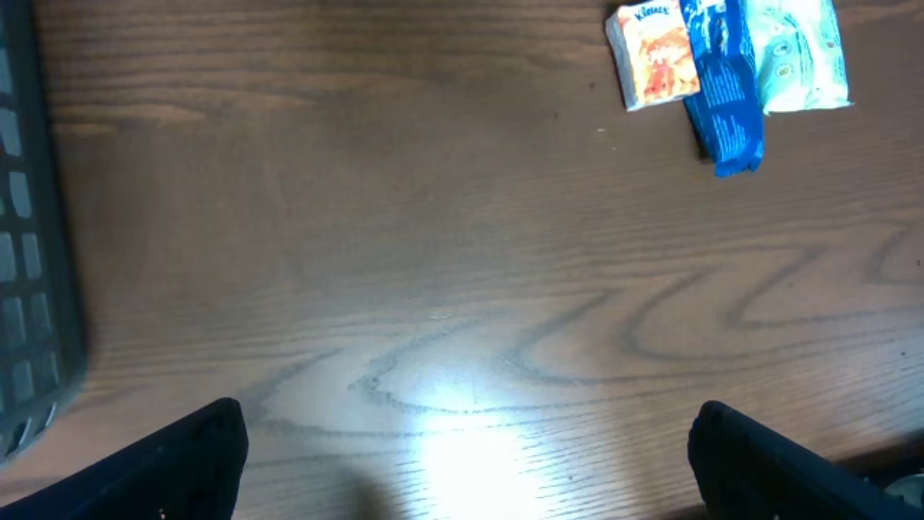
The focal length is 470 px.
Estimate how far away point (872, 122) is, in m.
0.42
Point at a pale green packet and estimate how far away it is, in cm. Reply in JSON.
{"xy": [790, 23], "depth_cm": 37.2}
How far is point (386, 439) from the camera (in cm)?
35.8
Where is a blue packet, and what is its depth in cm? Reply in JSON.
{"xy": [724, 109], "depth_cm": 36.4}
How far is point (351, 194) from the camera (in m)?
0.35
